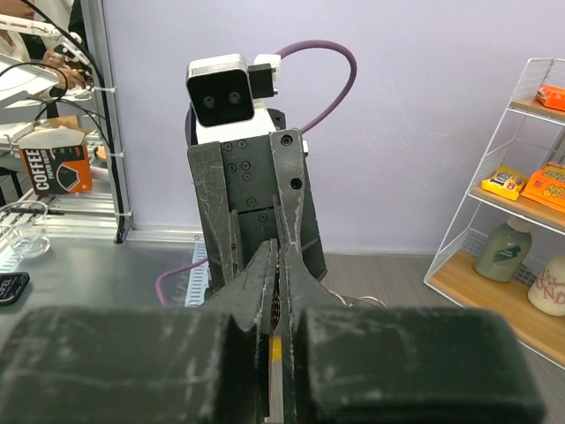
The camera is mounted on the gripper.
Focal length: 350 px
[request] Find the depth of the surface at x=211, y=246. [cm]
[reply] ~21.7cm
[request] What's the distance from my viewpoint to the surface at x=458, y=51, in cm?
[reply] ~67.7cm
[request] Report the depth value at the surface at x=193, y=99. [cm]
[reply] ~23.0cm
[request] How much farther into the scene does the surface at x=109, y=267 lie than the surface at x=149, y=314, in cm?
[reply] ~67.4cm
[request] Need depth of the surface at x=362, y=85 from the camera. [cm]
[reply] ~69.8cm
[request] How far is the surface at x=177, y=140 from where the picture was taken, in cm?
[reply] ~72.4cm
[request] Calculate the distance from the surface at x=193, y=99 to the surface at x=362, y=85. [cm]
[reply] ~54.7cm
